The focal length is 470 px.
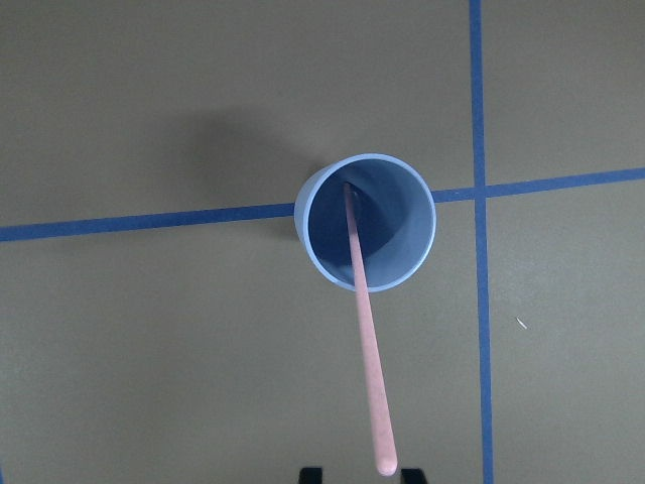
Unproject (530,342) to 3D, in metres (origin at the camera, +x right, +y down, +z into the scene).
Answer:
(0.185, 0.091, 0.417)

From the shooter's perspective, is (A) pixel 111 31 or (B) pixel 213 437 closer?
(A) pixel 111 31

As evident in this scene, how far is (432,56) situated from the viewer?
36.4cm

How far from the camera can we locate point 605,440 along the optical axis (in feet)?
1.476

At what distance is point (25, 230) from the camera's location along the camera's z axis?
321mm

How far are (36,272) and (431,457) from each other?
0.352 meters

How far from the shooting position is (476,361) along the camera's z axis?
1.340 feet

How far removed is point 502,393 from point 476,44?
300 millimetres

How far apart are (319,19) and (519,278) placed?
0.884ft

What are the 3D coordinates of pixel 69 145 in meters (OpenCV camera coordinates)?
(-0.175, -0.065, 0.319)

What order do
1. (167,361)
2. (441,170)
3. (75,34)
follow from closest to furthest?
1. (75,34)
2. (167,361)
3. (441,170)

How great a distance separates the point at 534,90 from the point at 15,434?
48.1 cm

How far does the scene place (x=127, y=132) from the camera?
1.069 ft

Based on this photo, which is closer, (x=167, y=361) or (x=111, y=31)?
(x=111, y=31)

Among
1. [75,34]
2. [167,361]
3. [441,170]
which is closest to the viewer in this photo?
[75,34]

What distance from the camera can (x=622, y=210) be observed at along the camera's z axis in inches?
16.50

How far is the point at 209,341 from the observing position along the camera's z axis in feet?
1.173

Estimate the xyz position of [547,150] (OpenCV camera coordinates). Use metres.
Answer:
(0.190, -0.076, 0.396)

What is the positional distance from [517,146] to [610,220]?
0.116m

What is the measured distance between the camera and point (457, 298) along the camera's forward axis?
0.397 metres

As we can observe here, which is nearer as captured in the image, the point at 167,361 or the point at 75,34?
the point at 75,34

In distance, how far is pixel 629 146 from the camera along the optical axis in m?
0.412

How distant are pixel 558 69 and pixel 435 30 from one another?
4.48 inches
